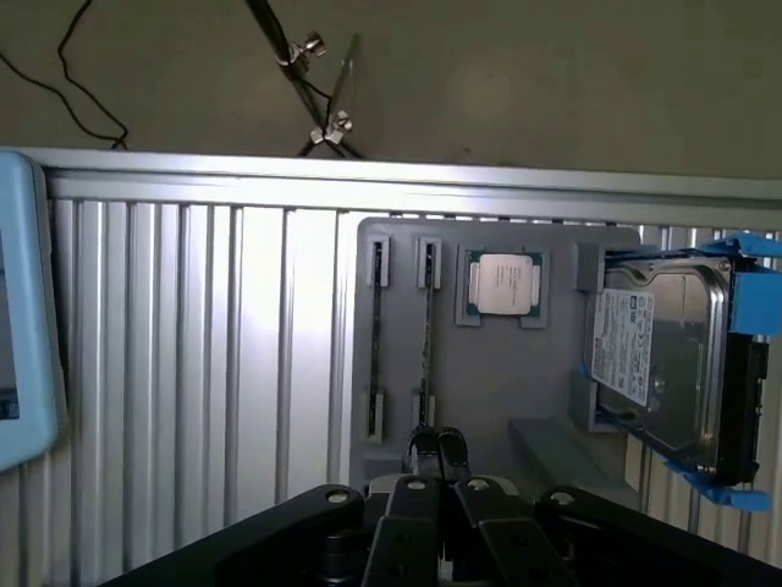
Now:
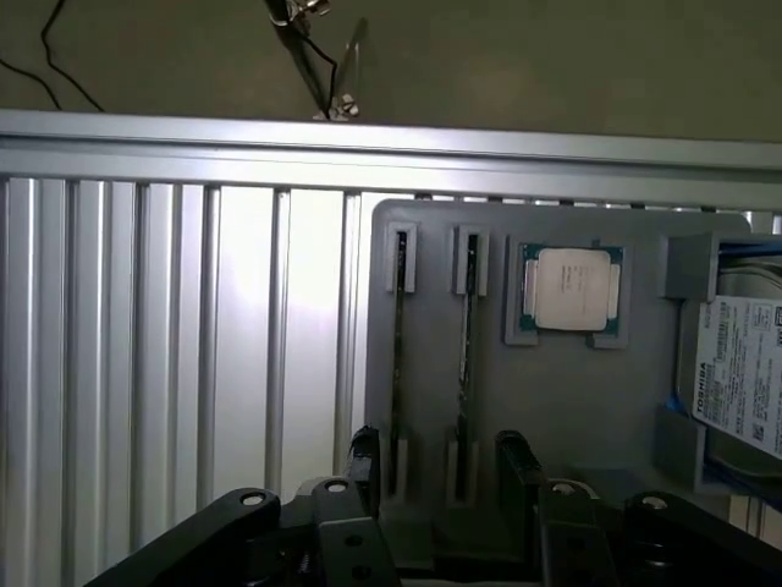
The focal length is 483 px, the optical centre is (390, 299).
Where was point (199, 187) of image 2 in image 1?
[227, 208]
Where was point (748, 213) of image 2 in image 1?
[640, 226]
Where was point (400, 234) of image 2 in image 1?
[376, 244]
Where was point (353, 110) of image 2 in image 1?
[347, 125]
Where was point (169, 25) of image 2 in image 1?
[177, 40]
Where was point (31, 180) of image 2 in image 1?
[99, 203]
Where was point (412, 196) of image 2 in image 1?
[387, 214]
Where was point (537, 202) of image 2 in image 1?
[481, 219]
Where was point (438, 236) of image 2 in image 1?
[406, 244]
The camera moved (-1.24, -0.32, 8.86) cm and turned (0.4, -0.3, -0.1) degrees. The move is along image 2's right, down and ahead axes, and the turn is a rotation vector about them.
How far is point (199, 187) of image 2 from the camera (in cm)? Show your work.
In image 1: (227, 208)
Lens distortion: small
With the camera's turn undone = (227, 208) rotated by (-0.4, 0.3, 0.1) degrees = (230, 211)
Shift in x = 230 - 199 = 31 px
Pixels from centre = 230 - 390 = -160 px
Depth = (focal length * move right - pixels from centre * move ahead) / shift = (483 * (-1.24) - (-160) * 8.86) / 31 = (-598.92 - (-1417.6)) / 31 = 818.68 / 31 = 26.4 cm
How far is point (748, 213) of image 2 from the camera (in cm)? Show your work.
In image 1: (640, 226)
Lens distortion: small
With the camera's turn undone = (640, 226) rotated by (-0.4, 0.3, 0.1) degrees = (643, 230)
Shift in x = 643 - 748 = -105 px
Pixels from centre = 643 - 390 = 253 px
Depth = (focal length * move right - pixels from centre * move ahead) / shift = (483 * (-1.24) - 253 * 8.86) / (-105) = (-598.92 - 2241.58) / (-105) = -2840.5 / (-105) = 27.1 cm
